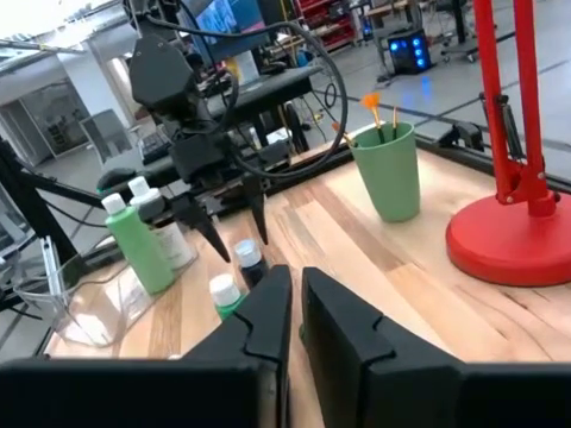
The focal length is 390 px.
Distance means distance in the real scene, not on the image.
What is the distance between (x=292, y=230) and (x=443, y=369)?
605 millimetres

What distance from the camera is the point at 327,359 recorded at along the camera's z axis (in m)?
0.079

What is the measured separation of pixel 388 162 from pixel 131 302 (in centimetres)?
44.8

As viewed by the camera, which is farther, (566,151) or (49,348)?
(566,151)

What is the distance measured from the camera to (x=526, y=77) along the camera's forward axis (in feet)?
1.161

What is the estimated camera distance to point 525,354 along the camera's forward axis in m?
0.323

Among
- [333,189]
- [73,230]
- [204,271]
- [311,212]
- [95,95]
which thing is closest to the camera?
[204,271]

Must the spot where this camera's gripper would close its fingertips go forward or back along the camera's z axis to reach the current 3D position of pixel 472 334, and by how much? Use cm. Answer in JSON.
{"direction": "forward", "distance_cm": 24.6}

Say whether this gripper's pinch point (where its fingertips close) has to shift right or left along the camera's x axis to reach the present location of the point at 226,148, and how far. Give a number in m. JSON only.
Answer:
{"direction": "left", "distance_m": 0.068}

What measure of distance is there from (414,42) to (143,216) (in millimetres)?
4830

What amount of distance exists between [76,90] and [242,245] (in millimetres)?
5140

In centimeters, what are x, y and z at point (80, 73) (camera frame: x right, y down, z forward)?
(-254.1, -174.1, 460.2)

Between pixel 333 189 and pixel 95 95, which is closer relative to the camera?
pixel 333 189

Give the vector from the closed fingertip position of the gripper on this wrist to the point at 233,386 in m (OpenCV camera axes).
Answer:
(-0.009, -0.004, -0.075)

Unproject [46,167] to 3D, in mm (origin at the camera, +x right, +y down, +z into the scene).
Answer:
(-2935, -577, 4545)

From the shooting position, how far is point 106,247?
0.829 m

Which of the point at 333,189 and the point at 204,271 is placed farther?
the point at 333,189

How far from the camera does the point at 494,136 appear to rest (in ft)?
1.241

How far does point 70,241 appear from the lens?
0.764 metres

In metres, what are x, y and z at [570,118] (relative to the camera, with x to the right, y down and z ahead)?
(1.783, -0.601, 2.520)

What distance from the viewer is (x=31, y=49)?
429.9 centimetres

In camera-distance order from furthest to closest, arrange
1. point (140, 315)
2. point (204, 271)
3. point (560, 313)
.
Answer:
point (204, 271), point (140, 315), point (560, 313)

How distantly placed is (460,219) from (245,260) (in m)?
0.259

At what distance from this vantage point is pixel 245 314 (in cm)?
7.4

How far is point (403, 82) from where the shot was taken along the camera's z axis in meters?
4.574

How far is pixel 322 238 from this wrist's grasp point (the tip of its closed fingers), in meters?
0.483

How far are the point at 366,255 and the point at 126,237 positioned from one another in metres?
0.348
